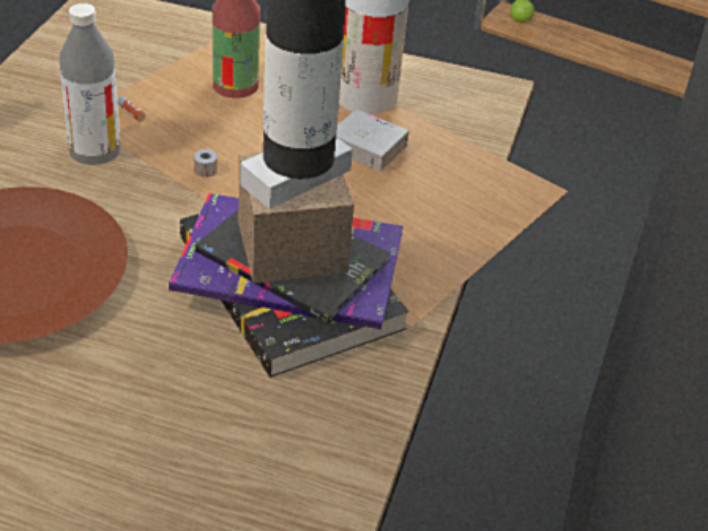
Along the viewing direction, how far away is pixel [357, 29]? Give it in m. 1.47 m
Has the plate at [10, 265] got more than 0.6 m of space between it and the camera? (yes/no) yes
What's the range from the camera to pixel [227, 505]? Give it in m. 1.07 m
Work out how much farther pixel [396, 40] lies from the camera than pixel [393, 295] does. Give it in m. 0.24 m
